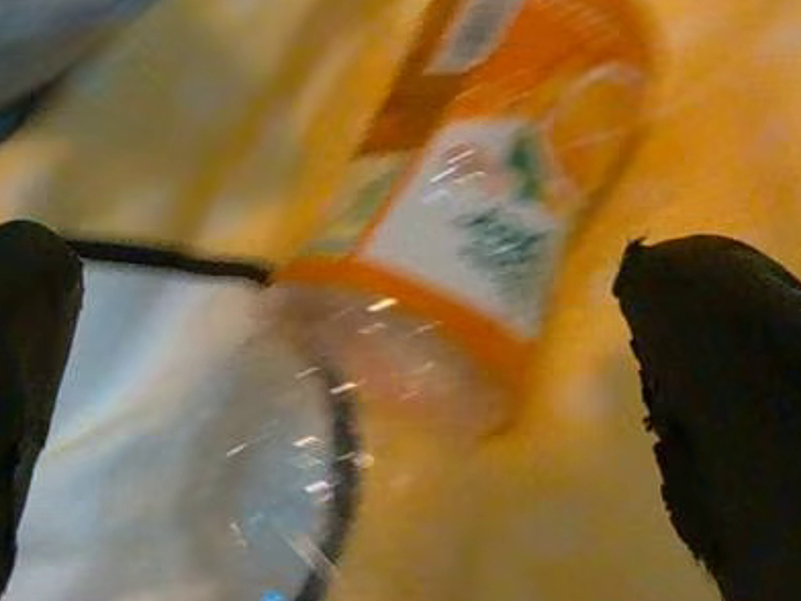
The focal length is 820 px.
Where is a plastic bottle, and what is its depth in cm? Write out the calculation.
Pixel: (325, 514)
Edge pixels: (266, 299), (526, 378)
Apparent size = √((526 - 266)² + (378 - 299)²) = 272 px
Real size ≈ 5.8 cm
Depth = focal length · real size / apparent size = 820 · 5.8 / 272 = 17.5 cm
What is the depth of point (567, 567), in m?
0.145
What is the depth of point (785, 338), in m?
0.075
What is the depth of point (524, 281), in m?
0.174
